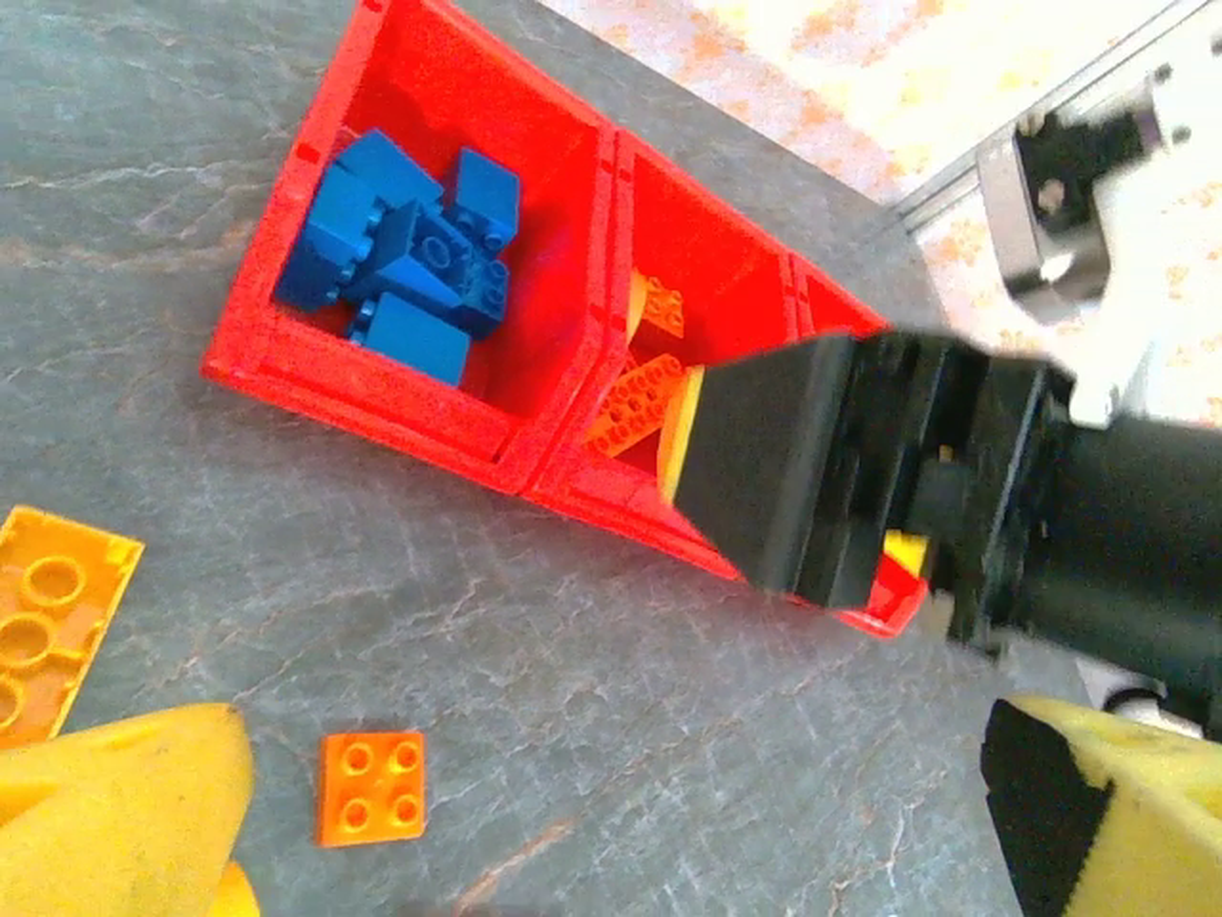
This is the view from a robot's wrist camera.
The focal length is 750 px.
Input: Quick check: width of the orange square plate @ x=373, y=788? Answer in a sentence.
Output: A gripper closing on the orange square plate @ x=373, y=788 needs an opening of about 1.3 inches.
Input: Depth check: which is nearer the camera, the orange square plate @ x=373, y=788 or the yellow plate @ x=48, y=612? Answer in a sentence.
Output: The nearer to the camera, of the orange square plate @ x=373, y=788 and the yellow plate @ x=48, y=612, is the yellow plate.
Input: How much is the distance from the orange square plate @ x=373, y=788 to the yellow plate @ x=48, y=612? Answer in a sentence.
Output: The estimated distance from the yellow plate @ x=48, y=612 to the orange square plate @ x=373, y=788 is 4.1 inches.
